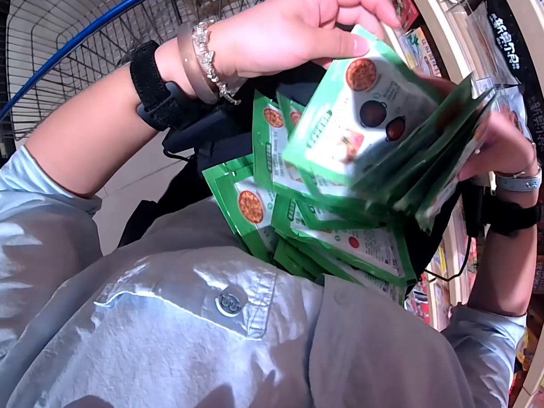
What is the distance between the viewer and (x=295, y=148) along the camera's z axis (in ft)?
0.681

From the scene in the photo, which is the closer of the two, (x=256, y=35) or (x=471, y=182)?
(x=256, y=35)

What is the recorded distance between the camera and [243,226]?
201mm

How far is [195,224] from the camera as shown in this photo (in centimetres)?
27.5

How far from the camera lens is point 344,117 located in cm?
19.5

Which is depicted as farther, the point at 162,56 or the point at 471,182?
the point at 471,182

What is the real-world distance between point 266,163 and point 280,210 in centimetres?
3.9

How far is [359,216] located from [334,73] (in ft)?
0.452

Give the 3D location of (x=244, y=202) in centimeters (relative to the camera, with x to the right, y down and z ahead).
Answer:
(-2.1, -0.1, 21.0)

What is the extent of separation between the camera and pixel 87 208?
20.4cm

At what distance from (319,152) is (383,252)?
0.377 ft

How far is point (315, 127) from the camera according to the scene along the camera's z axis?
200mm

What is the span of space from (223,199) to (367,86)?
13.4 centimetres

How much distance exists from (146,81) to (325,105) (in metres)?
0.128

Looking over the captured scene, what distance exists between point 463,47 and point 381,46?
1.075 ft

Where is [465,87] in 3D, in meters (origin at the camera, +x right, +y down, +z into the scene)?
(0.129, -0.075, 0.137)

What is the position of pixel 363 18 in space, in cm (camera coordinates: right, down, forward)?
(6.5, -13.0, 15.4)

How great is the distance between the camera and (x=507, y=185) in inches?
8.19

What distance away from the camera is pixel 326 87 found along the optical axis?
0.608 feet

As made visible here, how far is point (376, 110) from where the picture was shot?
195mm
